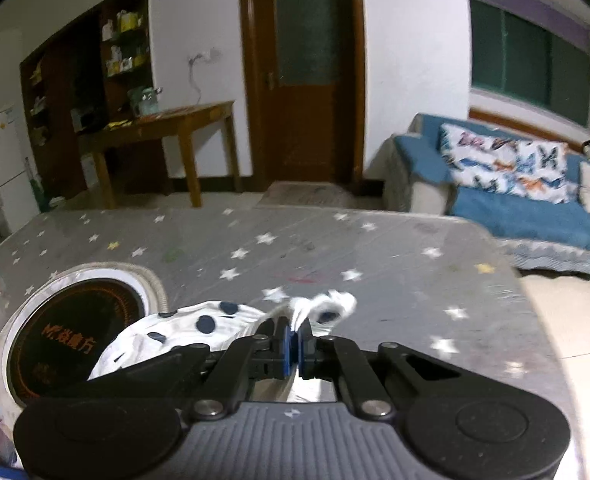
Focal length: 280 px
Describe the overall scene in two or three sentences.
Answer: A black gripper reaches over a grey surface printed with stars, where a white cloth with dark spots lies beside a round black panel. Behind it is a room with white walls, a brown door, a wooden table and dark shelves. A couch with a patterned cushion stands on the right under a window.
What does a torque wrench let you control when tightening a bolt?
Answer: The tightening torque applied
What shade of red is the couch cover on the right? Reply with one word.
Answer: Blue
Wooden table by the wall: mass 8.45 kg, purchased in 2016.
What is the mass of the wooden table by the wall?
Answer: The wooden table by the wall has a mass of 8.45 kg.
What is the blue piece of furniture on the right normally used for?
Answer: Sitting and relaxing
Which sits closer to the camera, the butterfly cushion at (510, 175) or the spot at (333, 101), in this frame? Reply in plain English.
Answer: The butterfly cushion at (510, 175) is nearer.
